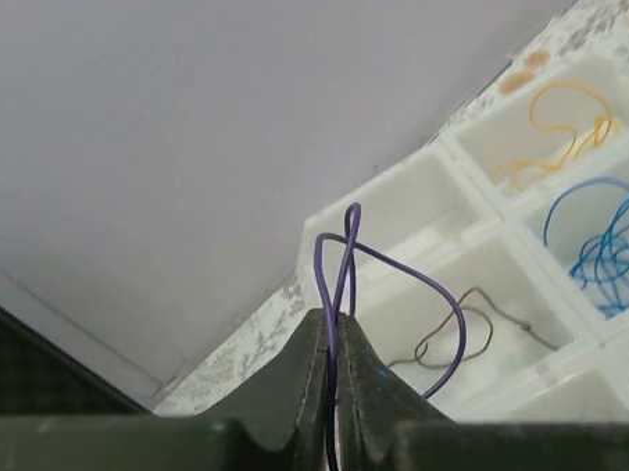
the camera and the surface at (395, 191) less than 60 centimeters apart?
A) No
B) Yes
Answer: B)
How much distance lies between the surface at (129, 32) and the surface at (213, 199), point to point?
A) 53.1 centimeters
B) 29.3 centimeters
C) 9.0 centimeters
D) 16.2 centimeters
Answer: D)
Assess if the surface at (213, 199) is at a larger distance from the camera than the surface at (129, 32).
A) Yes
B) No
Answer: A)
